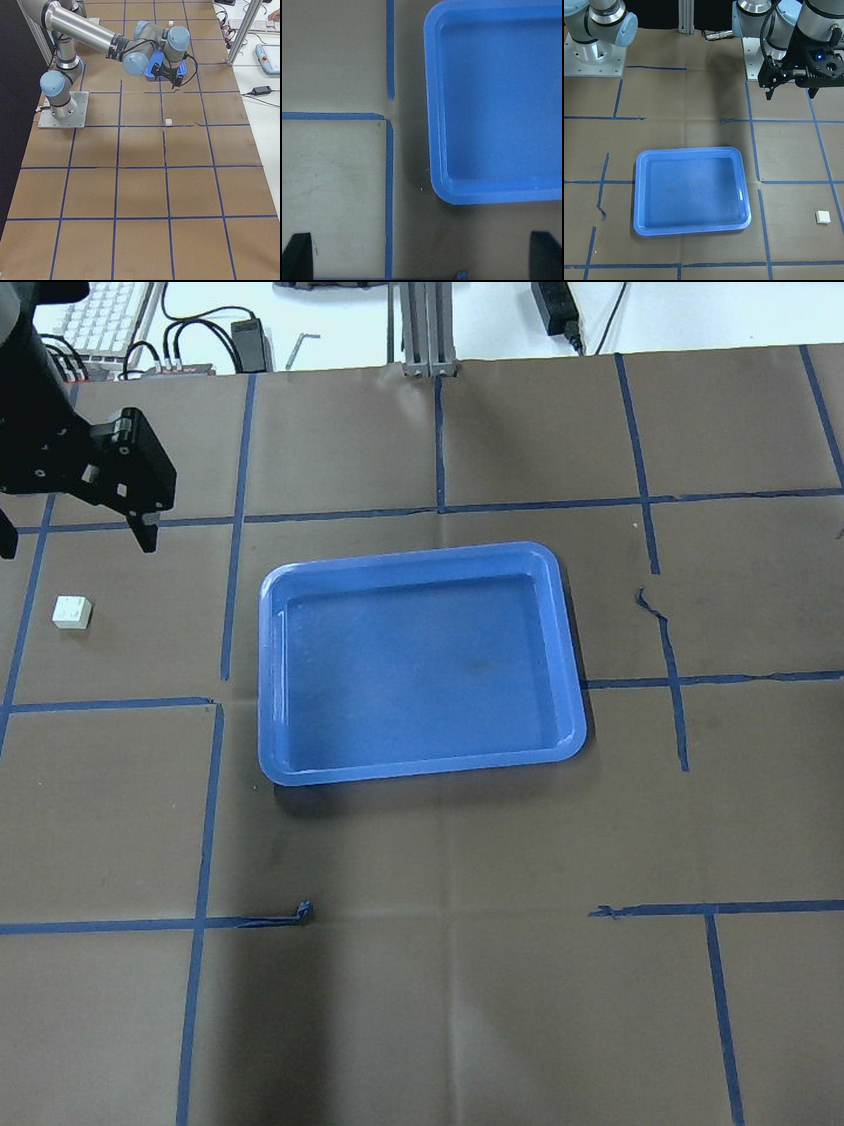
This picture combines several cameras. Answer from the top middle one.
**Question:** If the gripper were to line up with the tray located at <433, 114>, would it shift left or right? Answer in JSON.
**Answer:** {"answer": "right"}

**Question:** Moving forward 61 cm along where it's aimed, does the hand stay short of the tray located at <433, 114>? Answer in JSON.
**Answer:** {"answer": false}

